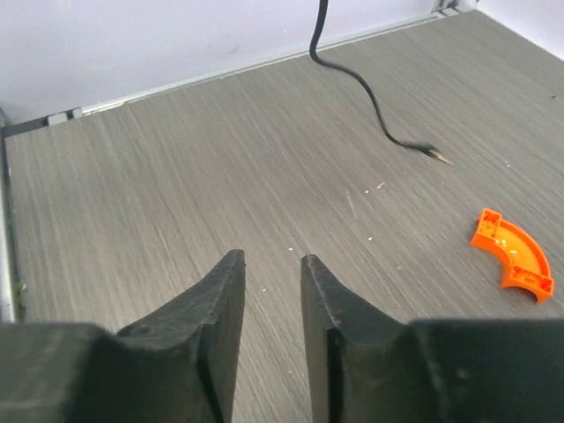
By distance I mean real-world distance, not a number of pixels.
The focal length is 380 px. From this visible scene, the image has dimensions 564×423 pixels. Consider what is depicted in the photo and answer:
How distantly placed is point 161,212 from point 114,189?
6.0cm

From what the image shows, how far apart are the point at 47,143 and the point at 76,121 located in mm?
43

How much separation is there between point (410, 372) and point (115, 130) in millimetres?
454

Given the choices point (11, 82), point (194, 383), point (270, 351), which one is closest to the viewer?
point (194, 383)

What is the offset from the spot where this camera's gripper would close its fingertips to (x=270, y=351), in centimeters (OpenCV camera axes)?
(-0.4, 8.5, 13.4)

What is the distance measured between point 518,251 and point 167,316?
333 mm

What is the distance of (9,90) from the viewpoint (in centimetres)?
46.6

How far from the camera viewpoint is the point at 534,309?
0.31 metres

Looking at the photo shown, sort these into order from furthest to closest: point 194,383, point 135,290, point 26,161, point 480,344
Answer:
point 26,161 > point 135,290 > point 194,383 > point 480,344

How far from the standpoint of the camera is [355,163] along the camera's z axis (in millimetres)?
404

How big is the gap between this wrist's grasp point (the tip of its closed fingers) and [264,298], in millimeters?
168

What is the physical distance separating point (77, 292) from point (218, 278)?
0.25m

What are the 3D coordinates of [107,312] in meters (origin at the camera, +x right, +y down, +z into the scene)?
(-0.139, 0.080, 0.299)

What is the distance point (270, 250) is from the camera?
33.7cm

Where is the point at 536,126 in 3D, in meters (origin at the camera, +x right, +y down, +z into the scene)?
(0.298, -0.100, 0.447)

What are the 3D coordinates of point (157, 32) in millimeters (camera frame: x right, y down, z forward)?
(-165, -237, 501)

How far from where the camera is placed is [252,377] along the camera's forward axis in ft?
0.89

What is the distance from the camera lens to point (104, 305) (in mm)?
303

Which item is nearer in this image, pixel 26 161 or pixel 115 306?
pixel 115 306

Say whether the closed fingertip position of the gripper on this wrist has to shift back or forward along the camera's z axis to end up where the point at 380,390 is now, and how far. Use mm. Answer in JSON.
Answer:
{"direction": "back", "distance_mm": 103}

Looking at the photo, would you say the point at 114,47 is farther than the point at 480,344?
Yes

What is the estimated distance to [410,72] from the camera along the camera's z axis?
1.667 ft

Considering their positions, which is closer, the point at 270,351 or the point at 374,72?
the point at 270,351

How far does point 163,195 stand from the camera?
0.37m

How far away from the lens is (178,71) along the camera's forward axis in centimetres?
55.5

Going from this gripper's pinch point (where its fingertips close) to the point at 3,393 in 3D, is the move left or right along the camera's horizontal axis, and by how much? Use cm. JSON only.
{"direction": "left", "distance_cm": 1.8}

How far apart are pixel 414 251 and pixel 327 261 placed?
79 mm
